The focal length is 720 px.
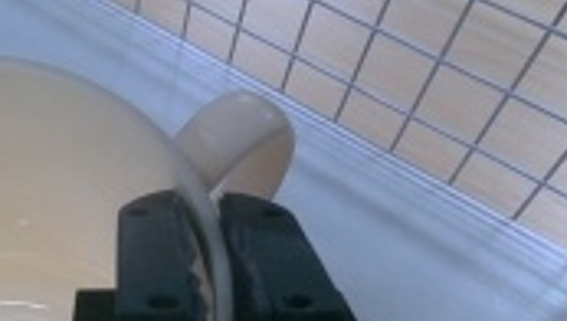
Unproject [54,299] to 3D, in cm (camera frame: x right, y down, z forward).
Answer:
(-5.8, 3.5, 17.3)

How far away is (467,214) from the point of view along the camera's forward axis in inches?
11.06

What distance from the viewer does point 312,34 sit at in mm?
362

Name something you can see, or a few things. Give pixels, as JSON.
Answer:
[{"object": "white wire shelf rack", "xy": [424, 27]}]

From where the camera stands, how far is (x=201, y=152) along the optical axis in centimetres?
15.3

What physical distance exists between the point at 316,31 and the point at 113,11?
0.333ft

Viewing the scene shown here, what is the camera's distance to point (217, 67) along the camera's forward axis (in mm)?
310

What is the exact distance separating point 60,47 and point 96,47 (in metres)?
0.015

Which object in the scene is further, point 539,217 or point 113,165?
point 539,217

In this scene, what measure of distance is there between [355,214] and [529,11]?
222 mm

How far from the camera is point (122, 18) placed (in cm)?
32.0

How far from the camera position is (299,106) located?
304 millimetres

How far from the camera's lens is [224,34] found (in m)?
0.344

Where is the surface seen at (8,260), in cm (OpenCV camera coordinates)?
(-6.9, 2.5, 16.8)

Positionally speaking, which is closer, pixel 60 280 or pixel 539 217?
pixel 60 280

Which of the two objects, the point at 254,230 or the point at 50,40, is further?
the point at 50,40

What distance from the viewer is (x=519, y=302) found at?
0.840 ft
